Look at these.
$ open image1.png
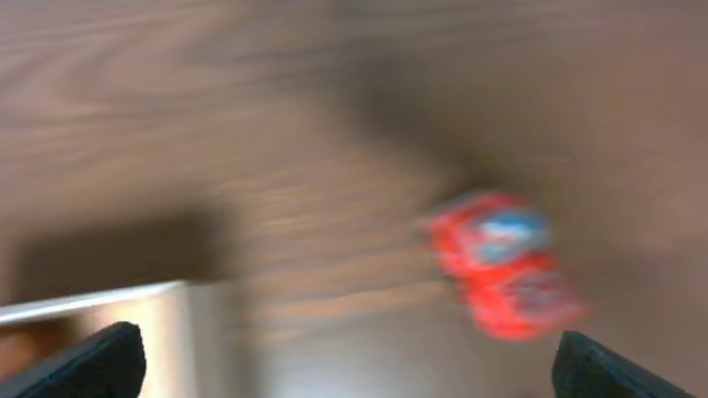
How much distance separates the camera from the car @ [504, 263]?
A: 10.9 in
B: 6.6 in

A

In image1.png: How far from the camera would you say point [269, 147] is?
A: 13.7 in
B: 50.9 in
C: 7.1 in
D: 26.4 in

A

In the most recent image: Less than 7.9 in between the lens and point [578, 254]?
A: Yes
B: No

B

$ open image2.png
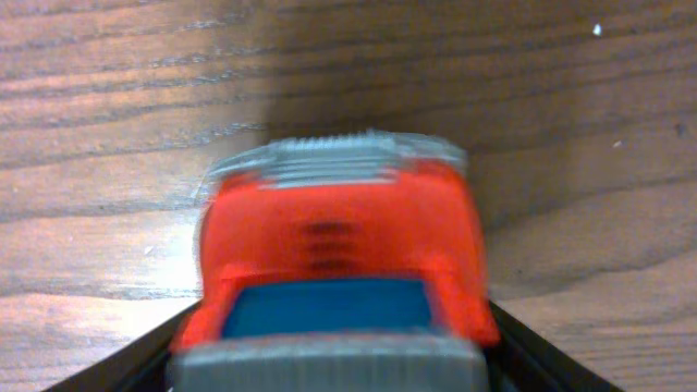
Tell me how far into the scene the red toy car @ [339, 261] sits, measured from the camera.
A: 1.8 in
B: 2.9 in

B

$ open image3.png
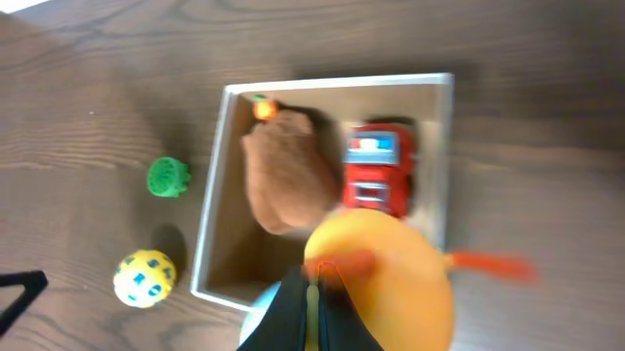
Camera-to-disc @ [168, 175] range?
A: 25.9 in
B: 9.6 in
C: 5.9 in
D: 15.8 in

D

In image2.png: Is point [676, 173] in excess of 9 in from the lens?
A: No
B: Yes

A

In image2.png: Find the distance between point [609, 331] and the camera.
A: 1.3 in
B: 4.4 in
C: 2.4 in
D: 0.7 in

B

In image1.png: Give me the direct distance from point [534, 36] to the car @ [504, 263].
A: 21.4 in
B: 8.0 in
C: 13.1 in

B

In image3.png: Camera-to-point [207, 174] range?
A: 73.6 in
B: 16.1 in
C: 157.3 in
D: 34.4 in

B

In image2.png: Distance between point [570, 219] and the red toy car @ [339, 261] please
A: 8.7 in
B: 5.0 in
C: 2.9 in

C

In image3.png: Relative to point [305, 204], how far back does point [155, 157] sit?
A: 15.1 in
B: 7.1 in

B

